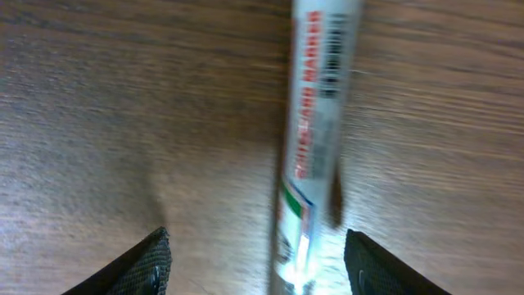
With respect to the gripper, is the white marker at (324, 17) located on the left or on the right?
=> right
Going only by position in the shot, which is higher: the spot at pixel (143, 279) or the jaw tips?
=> the jaw tips
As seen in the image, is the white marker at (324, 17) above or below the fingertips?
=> above
